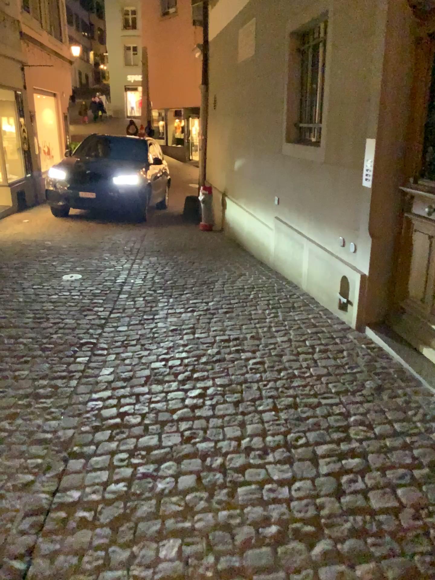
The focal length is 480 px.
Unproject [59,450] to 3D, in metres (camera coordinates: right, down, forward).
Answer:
(-0.74, 0.78, 2.23)

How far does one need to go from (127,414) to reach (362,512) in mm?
1269

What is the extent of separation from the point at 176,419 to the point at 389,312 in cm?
173

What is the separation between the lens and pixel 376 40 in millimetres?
2854

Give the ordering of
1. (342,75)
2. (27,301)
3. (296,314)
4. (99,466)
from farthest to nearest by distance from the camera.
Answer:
(27,301)
(296,314)
(342,75)
(99,466)

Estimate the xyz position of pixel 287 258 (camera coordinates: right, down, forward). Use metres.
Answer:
(0.72, -0.26, 4.86)

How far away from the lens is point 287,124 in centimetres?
487

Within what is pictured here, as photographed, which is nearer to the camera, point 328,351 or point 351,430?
point 351,430

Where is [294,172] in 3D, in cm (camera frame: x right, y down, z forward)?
(76, -108, 463)

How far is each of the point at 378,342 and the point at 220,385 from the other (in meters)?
1.14

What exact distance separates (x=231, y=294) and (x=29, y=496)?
2.73 meters

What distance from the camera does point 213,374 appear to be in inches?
114

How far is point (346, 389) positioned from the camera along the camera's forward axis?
102 inches

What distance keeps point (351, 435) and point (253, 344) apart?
1.18m

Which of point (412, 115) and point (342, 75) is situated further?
point (342, 75)

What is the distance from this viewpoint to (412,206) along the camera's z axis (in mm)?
2979

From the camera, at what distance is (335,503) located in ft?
5.86

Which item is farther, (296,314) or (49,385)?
(296,314)

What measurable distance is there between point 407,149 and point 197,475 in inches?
89.6

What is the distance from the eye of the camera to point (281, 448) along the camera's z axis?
83.7 inches

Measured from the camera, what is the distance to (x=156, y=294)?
4508 mm

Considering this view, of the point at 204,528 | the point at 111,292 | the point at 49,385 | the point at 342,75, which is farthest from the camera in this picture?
the point at 111,292

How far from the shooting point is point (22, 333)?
3617 mm
